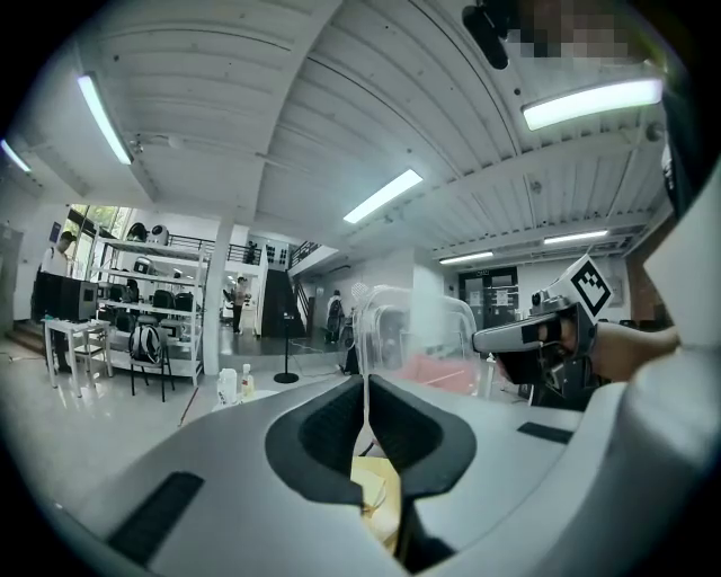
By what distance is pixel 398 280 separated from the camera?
4.11 metres

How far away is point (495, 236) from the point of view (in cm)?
296.7

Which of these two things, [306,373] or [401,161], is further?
[306,373]

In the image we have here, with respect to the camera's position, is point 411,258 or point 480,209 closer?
point 480,209

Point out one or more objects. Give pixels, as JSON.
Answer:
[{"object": "see-through dome", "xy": [419, 328]}]

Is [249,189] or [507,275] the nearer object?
[249,189]

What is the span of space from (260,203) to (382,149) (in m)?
2.21

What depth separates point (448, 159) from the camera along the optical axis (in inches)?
58.44

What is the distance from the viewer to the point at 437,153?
144.3 cm

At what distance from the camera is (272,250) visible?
615.4 centimetres

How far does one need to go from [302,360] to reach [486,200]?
13.720ft

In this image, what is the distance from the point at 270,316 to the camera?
14.668 feet

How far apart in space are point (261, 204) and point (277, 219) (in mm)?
457

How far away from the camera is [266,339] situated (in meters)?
3.91

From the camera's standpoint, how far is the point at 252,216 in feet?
8.41

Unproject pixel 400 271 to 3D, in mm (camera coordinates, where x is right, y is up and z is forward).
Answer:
(907, 500, 4082)

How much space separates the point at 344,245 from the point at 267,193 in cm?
194.4

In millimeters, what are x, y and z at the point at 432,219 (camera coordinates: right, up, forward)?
(1217, 1285, 2767)
